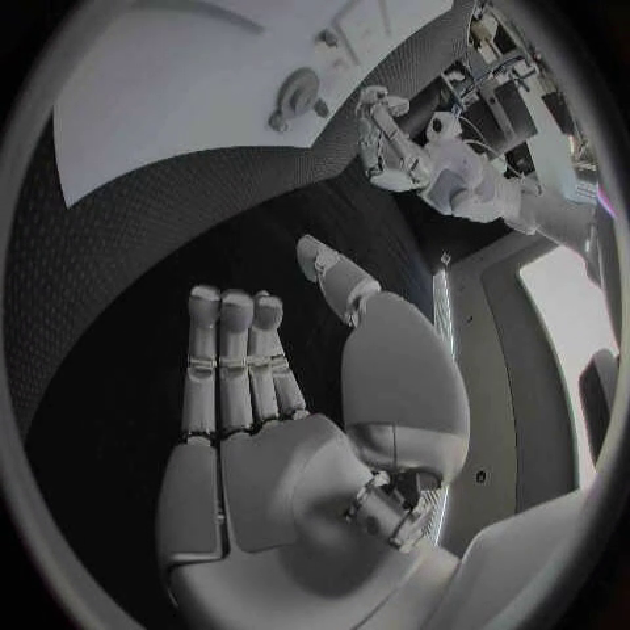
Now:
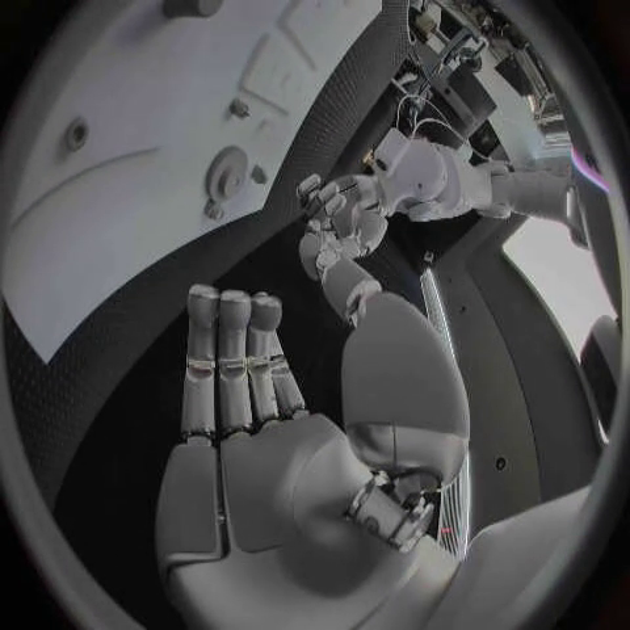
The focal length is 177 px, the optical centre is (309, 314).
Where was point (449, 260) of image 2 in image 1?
[464, 268]
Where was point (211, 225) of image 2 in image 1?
[270, 137]
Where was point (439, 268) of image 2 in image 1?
[453, 273]
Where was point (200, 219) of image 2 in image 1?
[263, 125]
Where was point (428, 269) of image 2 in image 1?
[442, 271]
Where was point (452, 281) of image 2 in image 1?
[464, 289]
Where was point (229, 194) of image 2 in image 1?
[297, 112]
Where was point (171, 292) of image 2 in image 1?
[212, 194]
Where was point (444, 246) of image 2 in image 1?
[461, 253]
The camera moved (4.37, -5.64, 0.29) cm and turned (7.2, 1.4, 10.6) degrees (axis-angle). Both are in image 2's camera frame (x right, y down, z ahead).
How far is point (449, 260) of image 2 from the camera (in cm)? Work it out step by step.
Match in image 1: (464, 268)
Lens distortion: too large to triangulate
Depth by eye ≈ 212.2 cm
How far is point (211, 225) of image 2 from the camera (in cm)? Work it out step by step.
Match in image 1: (270, 137)
Lens distortion: too large to triangulate
Depth by eye ≈ 22.2 cm
